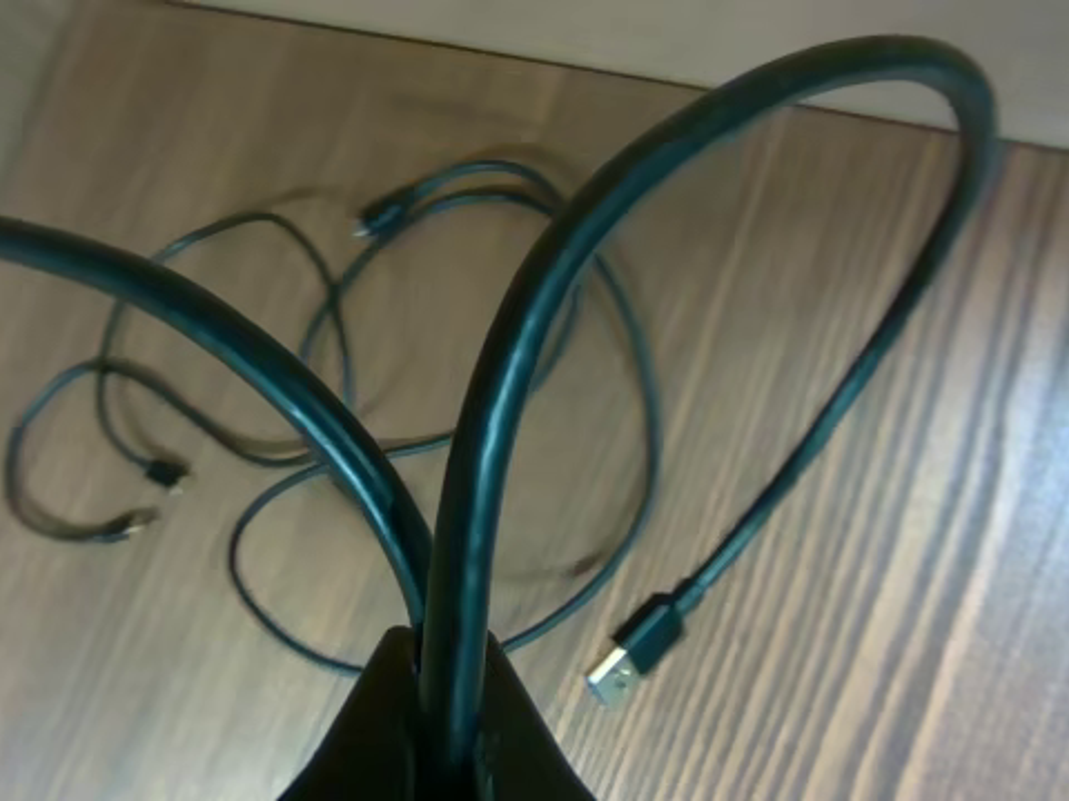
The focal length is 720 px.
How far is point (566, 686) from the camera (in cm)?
35.4
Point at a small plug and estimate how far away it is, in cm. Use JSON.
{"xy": [644, 637], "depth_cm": 34.5}
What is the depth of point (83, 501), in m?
0.464
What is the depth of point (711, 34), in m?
0.338
